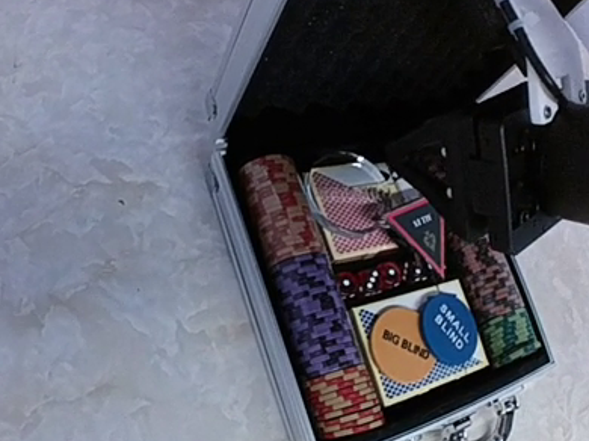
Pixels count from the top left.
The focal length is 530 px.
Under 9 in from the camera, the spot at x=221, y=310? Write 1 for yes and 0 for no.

0

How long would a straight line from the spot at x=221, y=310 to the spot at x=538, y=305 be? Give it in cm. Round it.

Roughly 27 cm.

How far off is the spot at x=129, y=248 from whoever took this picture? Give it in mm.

Roughly 320 mm.

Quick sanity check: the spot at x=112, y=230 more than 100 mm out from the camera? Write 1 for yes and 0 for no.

1

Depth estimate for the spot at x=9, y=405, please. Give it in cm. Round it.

Roughly 25 cm.

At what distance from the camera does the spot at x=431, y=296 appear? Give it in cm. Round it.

Roughly 35 cm.

